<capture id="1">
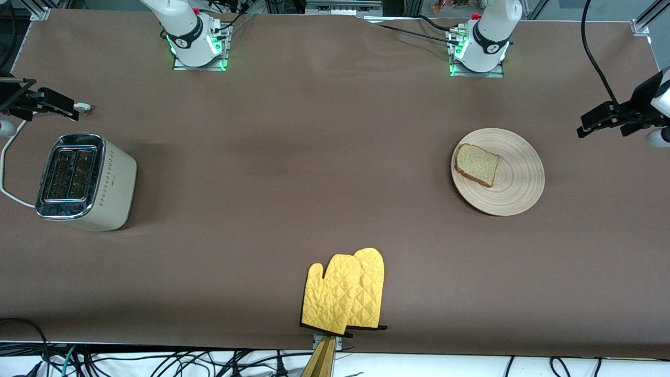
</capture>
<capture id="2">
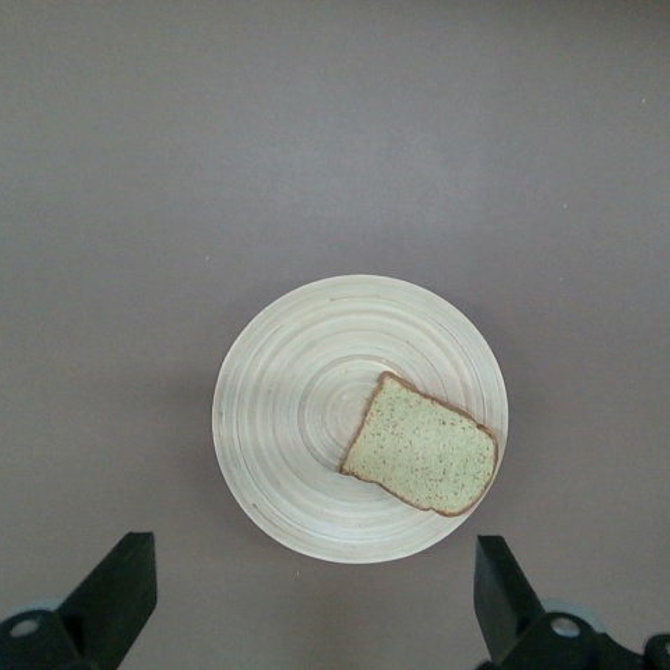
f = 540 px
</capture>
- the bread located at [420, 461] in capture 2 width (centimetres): 14.0
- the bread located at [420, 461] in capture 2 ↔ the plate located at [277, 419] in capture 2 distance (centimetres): 15.4
